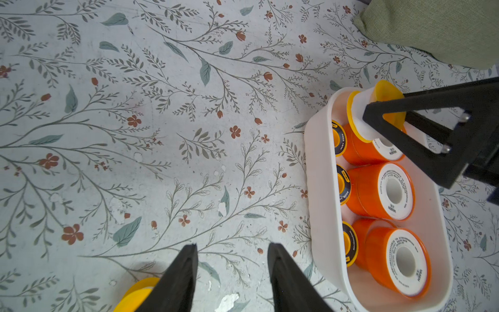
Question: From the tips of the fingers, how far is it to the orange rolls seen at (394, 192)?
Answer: 0.245 m

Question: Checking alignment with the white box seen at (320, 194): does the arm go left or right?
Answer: Right

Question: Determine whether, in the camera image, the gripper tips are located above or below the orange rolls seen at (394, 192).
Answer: Below

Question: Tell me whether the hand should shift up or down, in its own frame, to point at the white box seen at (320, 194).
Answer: Down

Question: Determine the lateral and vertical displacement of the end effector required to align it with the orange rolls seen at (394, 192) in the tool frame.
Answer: 0.205 m to the right and 0.056 m down

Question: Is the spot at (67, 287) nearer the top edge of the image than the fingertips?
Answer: No

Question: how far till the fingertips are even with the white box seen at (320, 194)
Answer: 0.107 m

